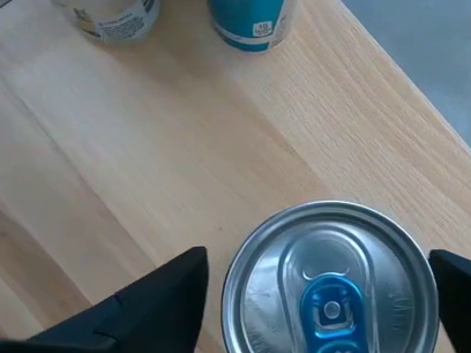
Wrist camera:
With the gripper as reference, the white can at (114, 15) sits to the left.
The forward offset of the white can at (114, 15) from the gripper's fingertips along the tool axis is 4.9 inches.
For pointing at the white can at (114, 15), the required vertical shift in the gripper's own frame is up.
